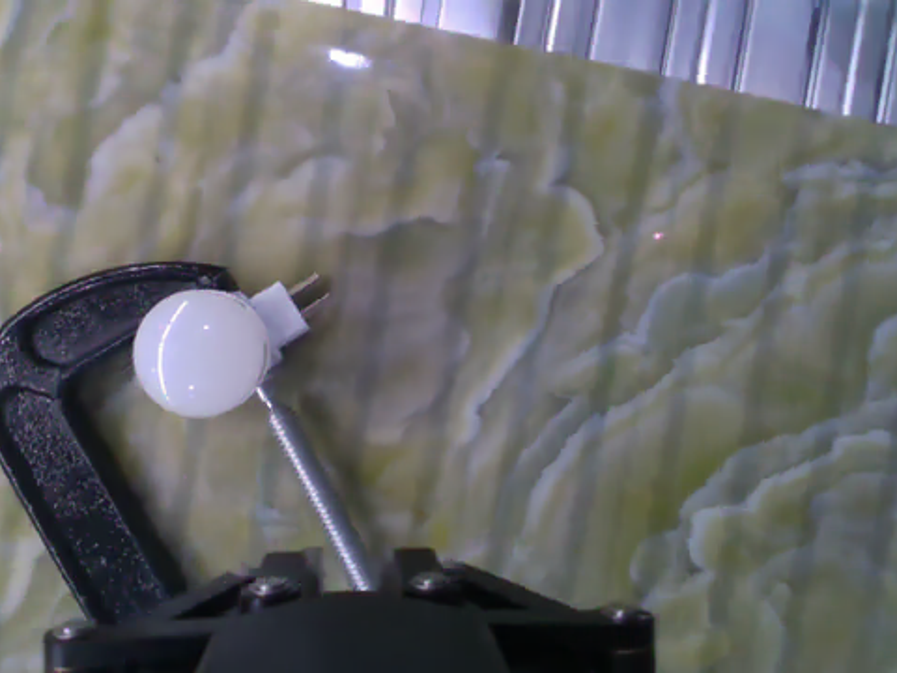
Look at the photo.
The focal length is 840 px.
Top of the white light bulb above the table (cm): 10.3
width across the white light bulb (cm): 5.2
